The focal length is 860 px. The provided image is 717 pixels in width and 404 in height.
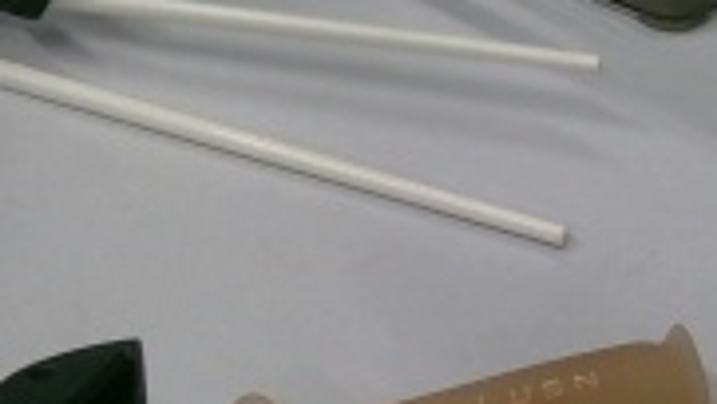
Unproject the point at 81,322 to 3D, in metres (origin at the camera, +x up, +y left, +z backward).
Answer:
(-0.025, 0.057, -0.184)

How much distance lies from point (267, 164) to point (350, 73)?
3.8cm

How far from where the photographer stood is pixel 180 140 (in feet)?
0.736

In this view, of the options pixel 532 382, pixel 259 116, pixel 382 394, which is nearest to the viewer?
pixel 532 382

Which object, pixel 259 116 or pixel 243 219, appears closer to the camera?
pixel 243 219

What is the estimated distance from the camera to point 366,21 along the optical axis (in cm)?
24.9

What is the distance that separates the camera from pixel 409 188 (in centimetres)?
19.1

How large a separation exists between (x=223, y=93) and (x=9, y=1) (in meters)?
0.064

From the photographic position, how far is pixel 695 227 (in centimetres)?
17.1

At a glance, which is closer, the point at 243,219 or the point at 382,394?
the point at 382,394

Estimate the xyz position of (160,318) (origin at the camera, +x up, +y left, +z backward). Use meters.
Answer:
(-0.024, 0.040, -0.180)

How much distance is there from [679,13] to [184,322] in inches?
5.61

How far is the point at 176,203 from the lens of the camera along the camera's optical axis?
20.6 centimetres

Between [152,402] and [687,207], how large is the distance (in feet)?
0.375

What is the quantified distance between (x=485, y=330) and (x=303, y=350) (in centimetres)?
3.5

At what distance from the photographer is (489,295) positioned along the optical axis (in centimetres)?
16.8

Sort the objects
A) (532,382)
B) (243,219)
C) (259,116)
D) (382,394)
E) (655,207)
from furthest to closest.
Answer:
(259,116) → (243,219) → (655,207) → (382,394) → (532,382)

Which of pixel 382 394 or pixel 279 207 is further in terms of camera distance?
pixel 279 207

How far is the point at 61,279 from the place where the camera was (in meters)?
0.194

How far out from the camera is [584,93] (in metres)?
0.209

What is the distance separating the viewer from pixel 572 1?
238 mm

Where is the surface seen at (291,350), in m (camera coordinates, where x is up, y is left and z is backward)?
(-0.029, 0.013, -0.168)
